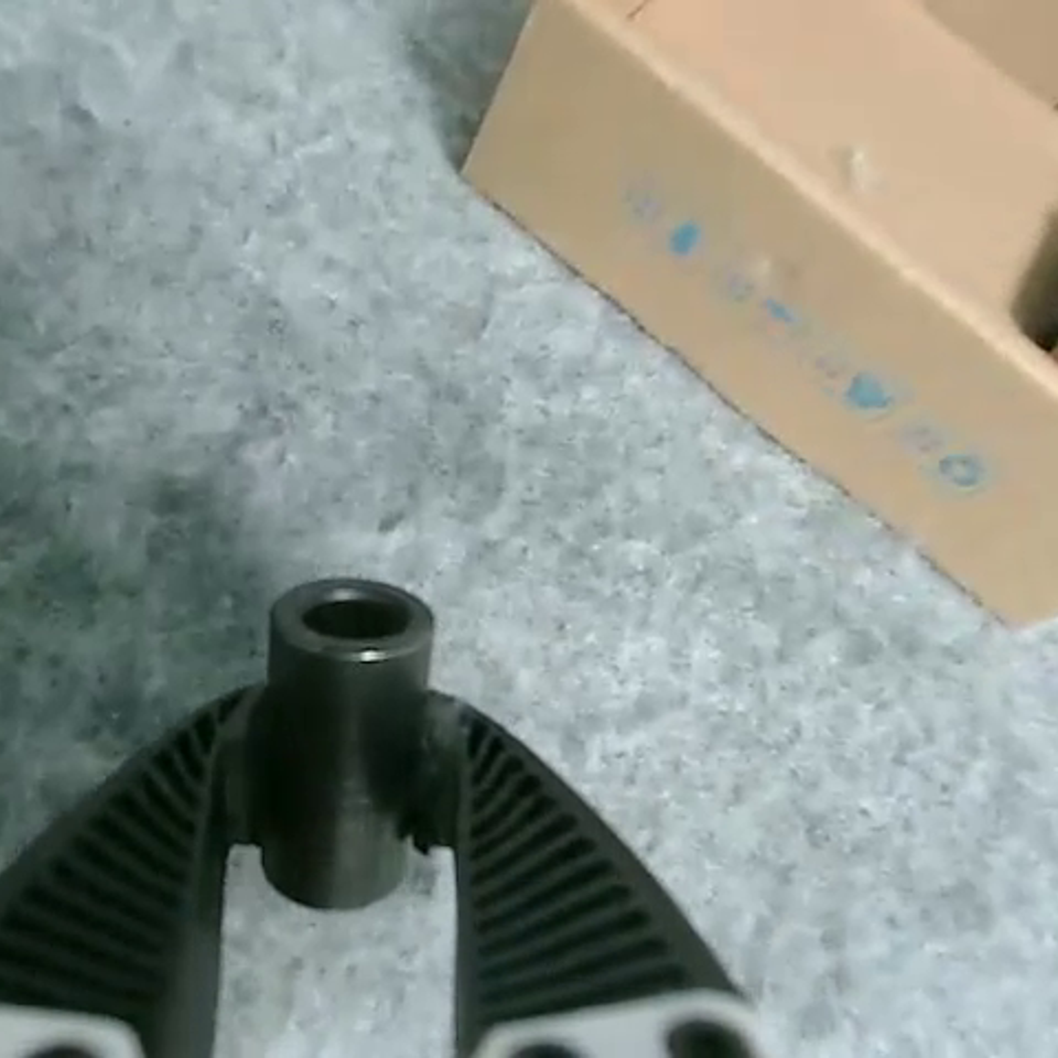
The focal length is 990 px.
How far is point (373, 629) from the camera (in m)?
0.123
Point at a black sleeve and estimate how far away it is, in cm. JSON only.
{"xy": [351, 664], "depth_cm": 10.8}
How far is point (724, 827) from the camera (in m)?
0.175
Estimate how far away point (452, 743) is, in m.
0.116
